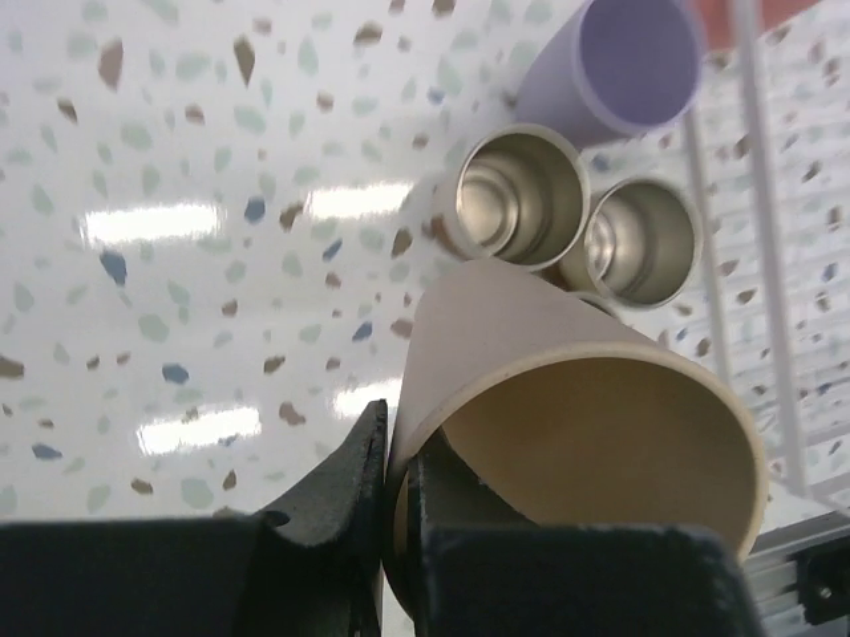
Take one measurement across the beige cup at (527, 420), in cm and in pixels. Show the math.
True span ≈ 7.2 cm
Opposite edges: (393, 438), (732, 394)
Span in the image = √((732 - 393)² + (438 - 394)²) = 342 px
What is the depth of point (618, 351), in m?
0.10
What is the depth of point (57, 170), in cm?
29.5
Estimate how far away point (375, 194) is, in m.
0.34
